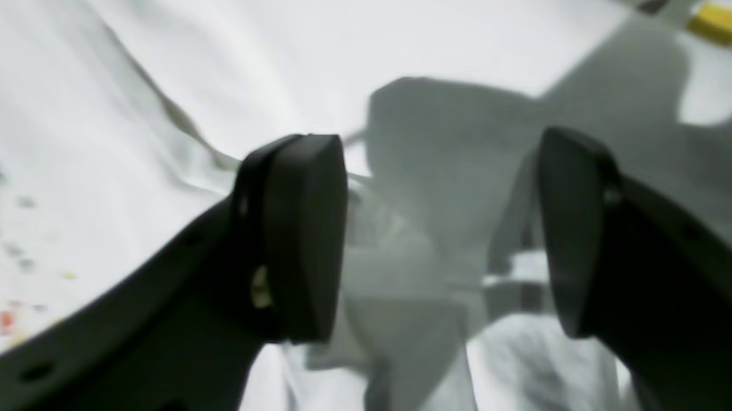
Prompt: The spot at pixel 151,31 and the spot at pixel 38,4: distance?
1) 2 in 2) 3 in
Response: 1

Prompt: The spot at pixel 505,368 and the shirt near 157,7: distance?
1) 7 in 2) 4 in 3) 2 in 4) 3 in
Response: 1

Prompt: The spot at pixel 150,194 and the spot at pixel 287,272: distance?
1) 20 in 2) 3 in 3) 11 in 4) 6 in
Response: 4

Prompt: The spot at pixel 405,62 and the spot at pixel 257,274: distance?
1) 7 in 2) 4 in
Response: 2

Prompt: What distance is the spot at pixel 150,194 from the camera at?
1) 3 in 2) 8 in 3) 5 in
Response: 2

Prompt: Give the depth of the shirt near 157,7 relative to the camera.
1) 8 in 2) 12 in
Response: 1

Prompt: I need to know which is nearer the camera, the spot at pixel 38,4 or the spot at pixel 405,62.
1) the spot at pixel 38,4 2) the spot at pixel 405,62
Response: 2

